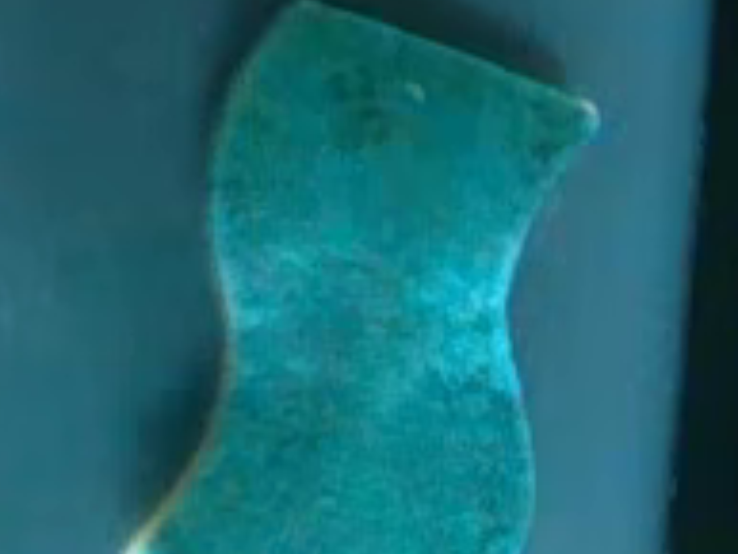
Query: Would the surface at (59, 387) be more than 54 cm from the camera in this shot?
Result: no
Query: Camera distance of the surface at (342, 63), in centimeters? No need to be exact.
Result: 24 cm
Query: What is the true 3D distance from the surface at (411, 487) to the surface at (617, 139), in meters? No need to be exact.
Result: 0.09 m
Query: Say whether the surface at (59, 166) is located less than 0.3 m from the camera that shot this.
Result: yes
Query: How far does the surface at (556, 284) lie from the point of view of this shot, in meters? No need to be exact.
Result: 0.28 m
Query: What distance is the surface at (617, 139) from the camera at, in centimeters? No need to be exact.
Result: 28 cm
